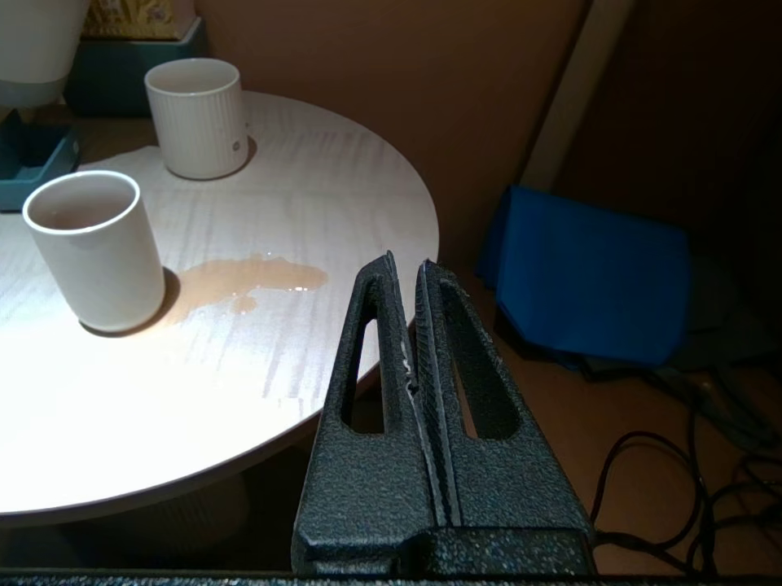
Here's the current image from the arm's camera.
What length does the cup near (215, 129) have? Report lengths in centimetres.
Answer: 12.9 centimeters
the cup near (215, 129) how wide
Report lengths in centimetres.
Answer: 8.8 centimeters
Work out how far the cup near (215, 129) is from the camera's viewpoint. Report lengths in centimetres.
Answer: 51.6 centimeters
